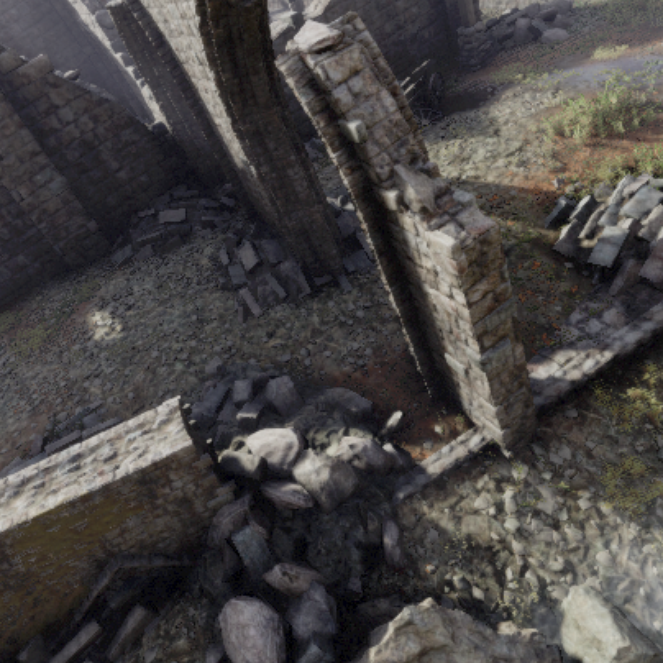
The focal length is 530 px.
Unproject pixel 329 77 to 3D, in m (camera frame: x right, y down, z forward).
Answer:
(-0.03, -2.58, 5.12)

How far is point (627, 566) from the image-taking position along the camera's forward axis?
277 inches

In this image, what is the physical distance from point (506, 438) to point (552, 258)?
12.5 ft

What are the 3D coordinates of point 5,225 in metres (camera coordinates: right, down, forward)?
(-8.58, -2.79, 12.73)

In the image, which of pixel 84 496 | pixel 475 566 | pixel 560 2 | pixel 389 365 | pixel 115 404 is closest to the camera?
pixel 84 496

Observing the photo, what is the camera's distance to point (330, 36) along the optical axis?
5.10m

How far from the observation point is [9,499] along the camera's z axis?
6243 mm

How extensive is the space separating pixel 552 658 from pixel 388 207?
16.9ft

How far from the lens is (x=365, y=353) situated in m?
9.17

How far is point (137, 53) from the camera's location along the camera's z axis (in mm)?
11607

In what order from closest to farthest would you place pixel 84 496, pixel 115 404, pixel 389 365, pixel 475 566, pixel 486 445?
pixel 84 496 < pixel 475 566 < pixel 486 445 < pixel 389 365 < pixel 115 404

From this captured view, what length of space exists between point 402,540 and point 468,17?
47.5 feet

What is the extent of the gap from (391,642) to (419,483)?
7.27 ft

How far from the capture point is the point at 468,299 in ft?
18.8

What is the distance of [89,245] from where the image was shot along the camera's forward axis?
13888 millimetres

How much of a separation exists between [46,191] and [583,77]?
1382 centimetres

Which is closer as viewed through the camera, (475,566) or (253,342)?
(475,566)

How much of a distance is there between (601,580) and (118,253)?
1224cm

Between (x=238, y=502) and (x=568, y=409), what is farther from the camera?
(x=568, y=409)

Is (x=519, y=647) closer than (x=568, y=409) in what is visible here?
Yes

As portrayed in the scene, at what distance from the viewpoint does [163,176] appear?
46.9 feet

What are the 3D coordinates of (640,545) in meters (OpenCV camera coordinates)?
(3.68, 2.54, 7.13)

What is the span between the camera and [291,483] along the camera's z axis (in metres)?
7.45
